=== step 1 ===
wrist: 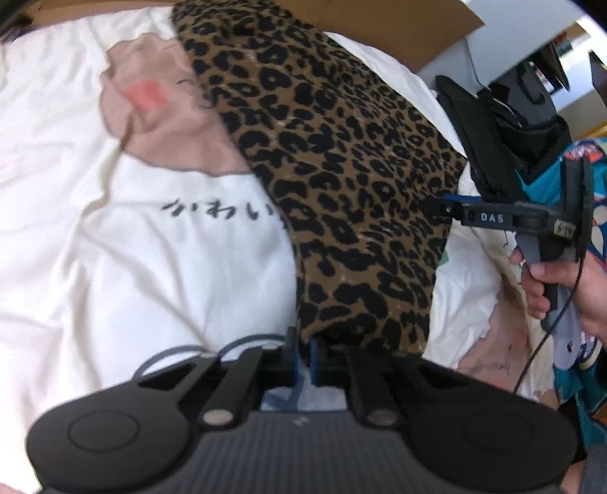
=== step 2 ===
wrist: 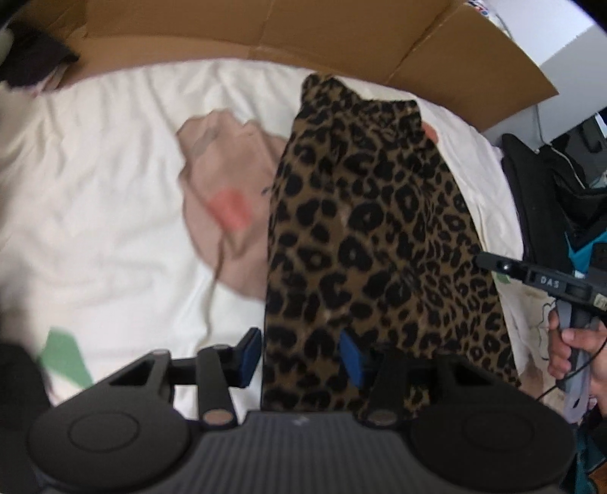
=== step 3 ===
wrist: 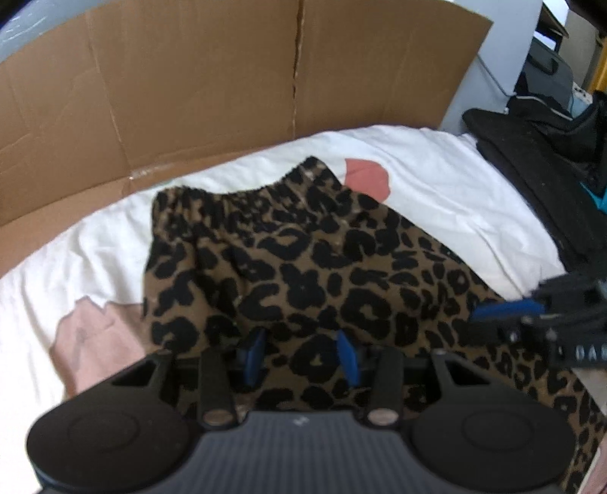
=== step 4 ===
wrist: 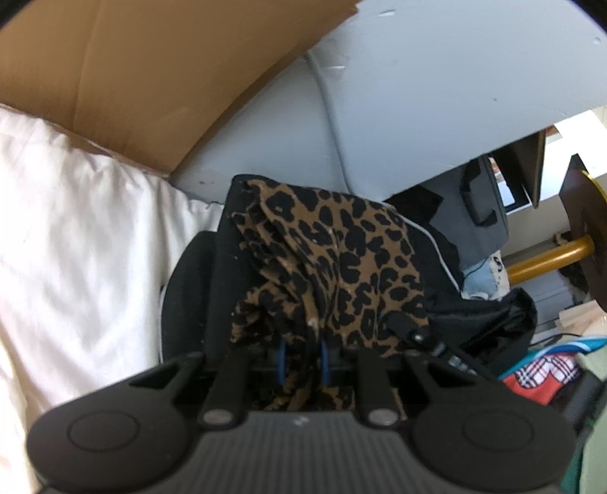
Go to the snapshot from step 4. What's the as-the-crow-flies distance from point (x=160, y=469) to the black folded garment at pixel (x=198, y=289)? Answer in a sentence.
The real-world distance between point (x=160, y=469) and the black folded garment at pixel (x=198, y=289) is approximately 15.4 cm.
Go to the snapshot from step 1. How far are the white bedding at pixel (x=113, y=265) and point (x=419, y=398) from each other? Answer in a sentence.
The white bedding at pixel (x=113, y=265) and point (x=419, y=398) are 18.6 cm apart.
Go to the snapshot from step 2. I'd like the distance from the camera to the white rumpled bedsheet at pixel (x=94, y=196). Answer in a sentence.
The distance between the lens and the white rumpled bedsheet at pixel (x=94, y=196) is 18.8 cm.
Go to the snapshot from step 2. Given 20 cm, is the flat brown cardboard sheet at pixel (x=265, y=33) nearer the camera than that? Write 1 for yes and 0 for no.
0
